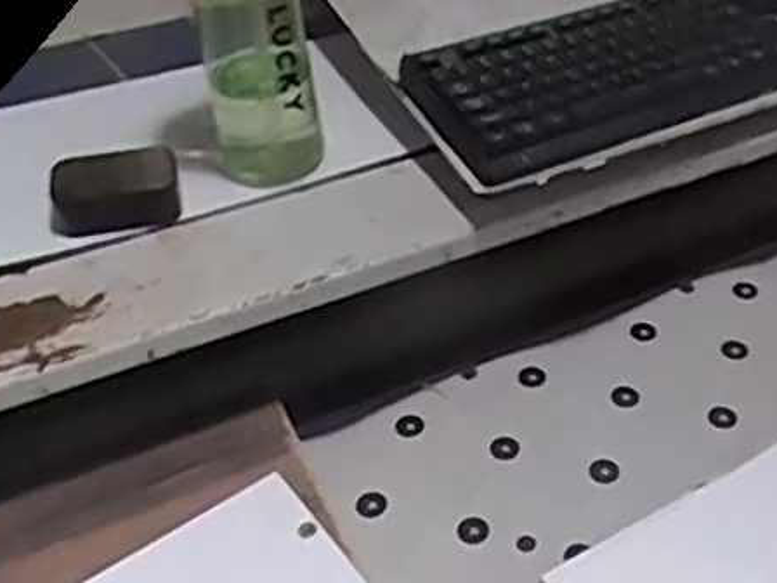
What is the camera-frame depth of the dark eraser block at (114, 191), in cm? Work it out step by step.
Opposite edges: (50, 200), (178, 182)
Physical span across the view ≈ 8.9 cm
Span in the image = √((178 - 50)² + (200 - 182)²) = 129 px
Focal length ≈ 990 px
Distance = focal length · physical span / span in the image = 990 · 8.9 / 129 = 68.3 cm
